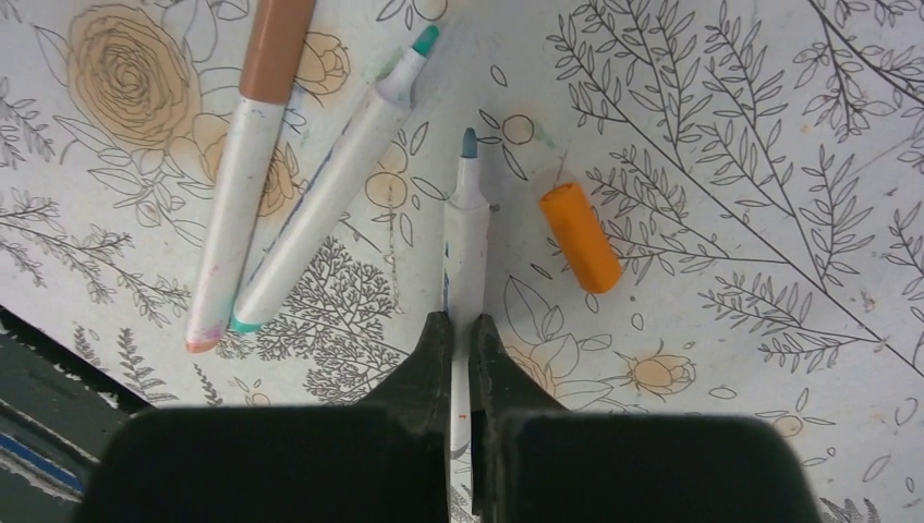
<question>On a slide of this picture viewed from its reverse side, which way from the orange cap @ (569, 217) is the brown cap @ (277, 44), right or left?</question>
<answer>Right.</answer>
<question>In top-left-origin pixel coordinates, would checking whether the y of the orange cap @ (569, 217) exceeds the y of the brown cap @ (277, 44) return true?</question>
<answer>Yes.</answer>
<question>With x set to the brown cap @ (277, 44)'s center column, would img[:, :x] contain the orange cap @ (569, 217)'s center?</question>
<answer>No.</answer>
